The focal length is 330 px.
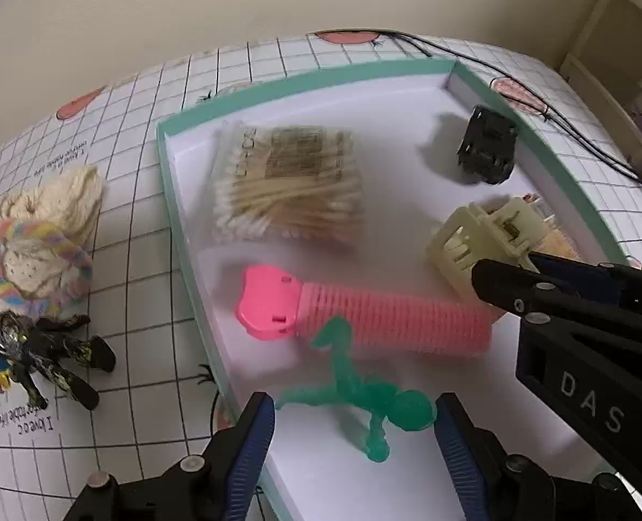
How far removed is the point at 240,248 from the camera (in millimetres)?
170

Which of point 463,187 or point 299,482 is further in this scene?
point 463,187

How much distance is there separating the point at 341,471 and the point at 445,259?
109 millimetres

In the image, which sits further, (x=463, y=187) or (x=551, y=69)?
(x=551, y=69)

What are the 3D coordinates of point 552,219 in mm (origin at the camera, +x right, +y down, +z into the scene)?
(125, -28, 151)

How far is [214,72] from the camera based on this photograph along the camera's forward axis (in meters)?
0.259

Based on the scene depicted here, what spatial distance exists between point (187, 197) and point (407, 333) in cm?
14.6

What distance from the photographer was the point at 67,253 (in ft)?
0.432

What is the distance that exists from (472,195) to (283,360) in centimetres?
14.7

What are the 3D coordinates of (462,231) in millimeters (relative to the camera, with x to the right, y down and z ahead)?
(61, -14, 138)

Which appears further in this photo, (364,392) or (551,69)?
(551,69)

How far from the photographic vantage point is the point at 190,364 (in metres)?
0.146

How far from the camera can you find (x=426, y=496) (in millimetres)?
114

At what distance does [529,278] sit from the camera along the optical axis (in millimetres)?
104

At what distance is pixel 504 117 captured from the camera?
0.193 m

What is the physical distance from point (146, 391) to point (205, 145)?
154 mm

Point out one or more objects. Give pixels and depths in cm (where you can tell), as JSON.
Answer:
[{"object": "rainbow band", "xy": [44, 235]}, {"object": "pink ribbed stick", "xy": [368, 314], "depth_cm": 12.9}, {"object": "pale shelf", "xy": [640, 67]}, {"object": "teal-rimmed white tray", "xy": [298, 86], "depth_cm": 20.8}, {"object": "clip", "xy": [477, 240], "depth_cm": 13.3}]

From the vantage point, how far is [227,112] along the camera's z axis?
7.87 inches
